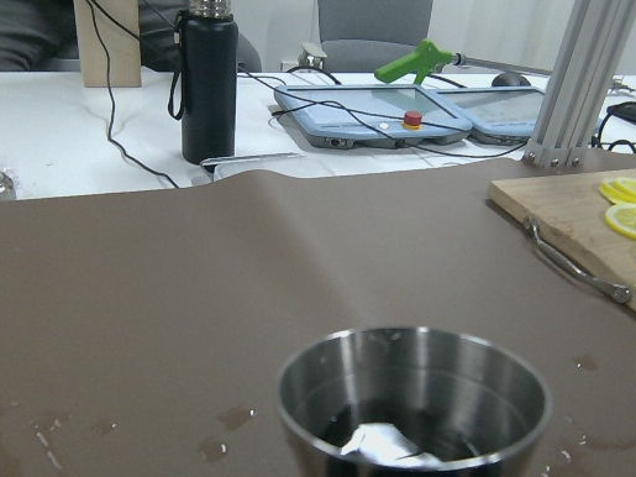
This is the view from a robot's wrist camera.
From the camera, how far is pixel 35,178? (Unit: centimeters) 72.7cm.
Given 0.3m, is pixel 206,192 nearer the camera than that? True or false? False.
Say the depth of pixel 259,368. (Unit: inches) 13.2in.
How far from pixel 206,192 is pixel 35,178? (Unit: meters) 0.327m.
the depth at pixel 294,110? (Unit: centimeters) 96.4cm.
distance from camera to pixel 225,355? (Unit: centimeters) 34.3cm.
